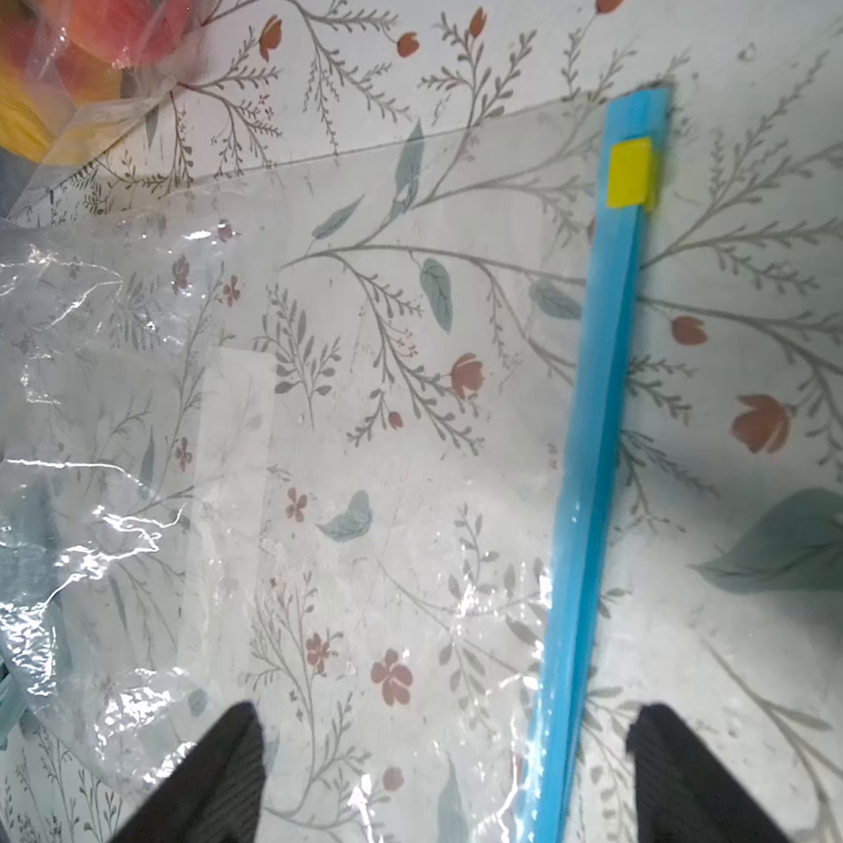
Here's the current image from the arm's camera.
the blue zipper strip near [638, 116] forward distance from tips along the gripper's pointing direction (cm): 8.6
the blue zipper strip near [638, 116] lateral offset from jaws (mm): 42 right
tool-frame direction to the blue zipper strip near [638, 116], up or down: up
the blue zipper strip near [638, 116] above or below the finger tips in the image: above
